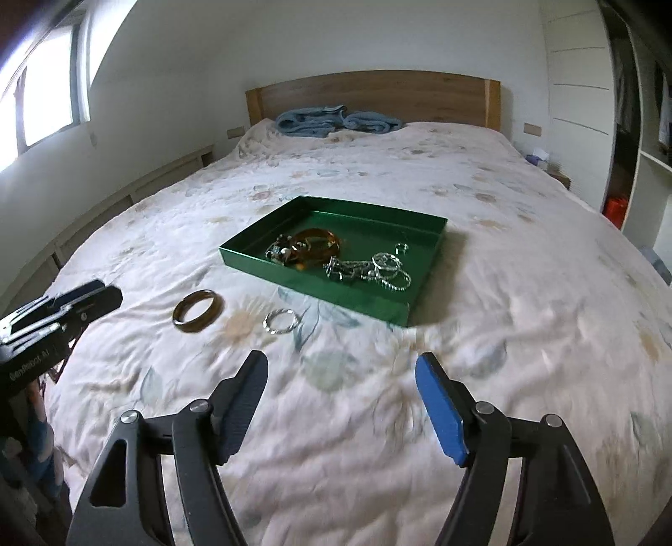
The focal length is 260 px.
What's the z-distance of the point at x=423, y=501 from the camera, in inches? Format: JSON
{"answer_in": 5.2}
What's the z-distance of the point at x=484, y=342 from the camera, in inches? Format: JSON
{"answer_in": 9.1}
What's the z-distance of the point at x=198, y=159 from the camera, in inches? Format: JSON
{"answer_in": 67.8}
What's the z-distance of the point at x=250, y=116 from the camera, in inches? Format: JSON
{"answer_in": 63.3}
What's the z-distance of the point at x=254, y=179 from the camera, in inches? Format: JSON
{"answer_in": 32.5}
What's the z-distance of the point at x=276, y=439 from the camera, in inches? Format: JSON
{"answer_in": 7.1}
